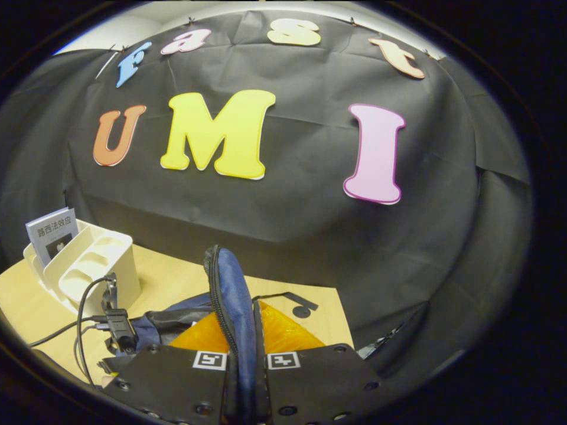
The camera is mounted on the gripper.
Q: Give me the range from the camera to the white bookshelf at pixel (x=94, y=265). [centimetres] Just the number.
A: 24.7
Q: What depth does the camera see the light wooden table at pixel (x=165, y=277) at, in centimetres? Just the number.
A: 46.7
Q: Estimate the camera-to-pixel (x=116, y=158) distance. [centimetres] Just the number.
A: 52.7
